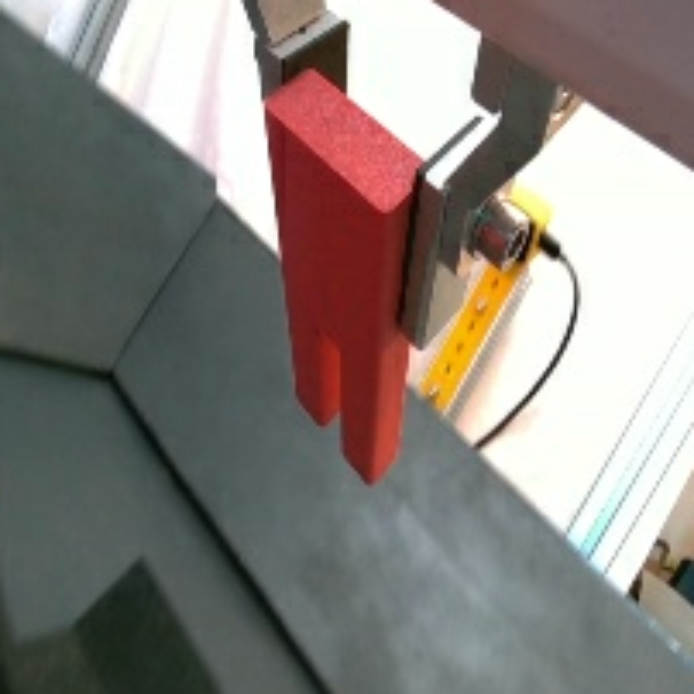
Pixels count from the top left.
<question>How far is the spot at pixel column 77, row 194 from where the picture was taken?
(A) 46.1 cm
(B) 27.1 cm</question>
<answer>(A) 46.1 cm</answer>
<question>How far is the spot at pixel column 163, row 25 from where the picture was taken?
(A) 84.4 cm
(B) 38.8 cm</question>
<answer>(A) 84.4 cm</answer>
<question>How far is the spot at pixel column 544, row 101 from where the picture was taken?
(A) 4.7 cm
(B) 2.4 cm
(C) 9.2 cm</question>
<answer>(C) 9.2 cm</answer>
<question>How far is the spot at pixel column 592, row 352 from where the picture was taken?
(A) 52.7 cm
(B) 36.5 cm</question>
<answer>(A) 52.7 cm</answer>
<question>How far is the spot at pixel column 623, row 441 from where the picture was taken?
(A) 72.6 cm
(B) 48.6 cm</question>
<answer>(B) 48.6 cm</answer>
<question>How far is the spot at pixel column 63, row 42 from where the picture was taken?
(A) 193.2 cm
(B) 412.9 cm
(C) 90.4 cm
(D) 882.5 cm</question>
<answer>(C) 90.4 cm</answer>
